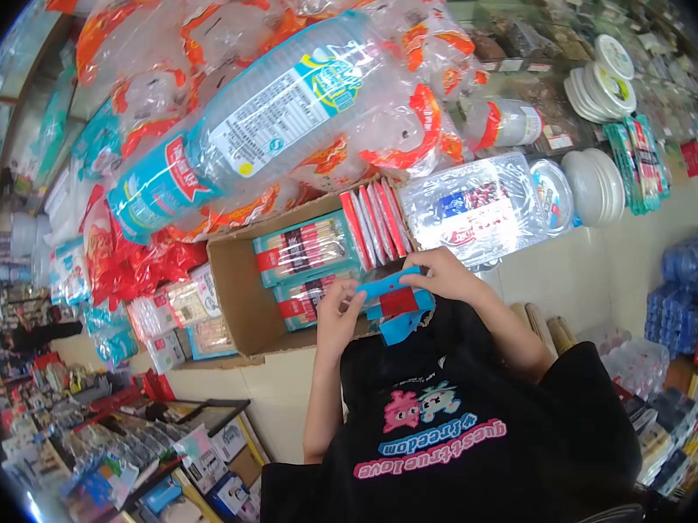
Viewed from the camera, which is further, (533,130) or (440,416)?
(533,130)

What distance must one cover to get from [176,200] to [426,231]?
413mm

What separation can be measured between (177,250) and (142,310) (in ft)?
0.900

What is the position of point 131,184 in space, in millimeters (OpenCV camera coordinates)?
(-294, -102, 261)

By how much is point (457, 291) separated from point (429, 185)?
226mm

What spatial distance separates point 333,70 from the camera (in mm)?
195

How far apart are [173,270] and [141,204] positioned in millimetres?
330

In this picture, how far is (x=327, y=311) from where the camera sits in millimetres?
367

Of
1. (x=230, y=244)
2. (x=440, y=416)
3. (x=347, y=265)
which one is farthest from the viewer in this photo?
(x=347, y=265)

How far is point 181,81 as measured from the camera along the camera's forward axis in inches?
8.92

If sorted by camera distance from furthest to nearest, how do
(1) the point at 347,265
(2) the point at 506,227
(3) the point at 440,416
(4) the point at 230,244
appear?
(1) the point at 347,265 → (4) the point at 230,244 → (2) the point at 506,227 → (3) the point at 440,416

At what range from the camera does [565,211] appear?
1.755 ft

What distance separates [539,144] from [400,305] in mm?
586

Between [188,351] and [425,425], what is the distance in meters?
0.748

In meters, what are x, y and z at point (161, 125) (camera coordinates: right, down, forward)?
(-0.292, -0.208, 0.299)

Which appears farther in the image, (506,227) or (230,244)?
(230,244)

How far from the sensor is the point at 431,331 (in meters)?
0.437

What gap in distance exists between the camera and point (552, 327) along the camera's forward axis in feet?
3.391

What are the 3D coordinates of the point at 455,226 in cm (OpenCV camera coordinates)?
(19.8, -6.5, 47.0)

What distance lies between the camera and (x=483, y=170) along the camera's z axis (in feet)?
1.481

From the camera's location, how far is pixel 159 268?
1.732 feet

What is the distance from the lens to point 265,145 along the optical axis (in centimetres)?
22.6
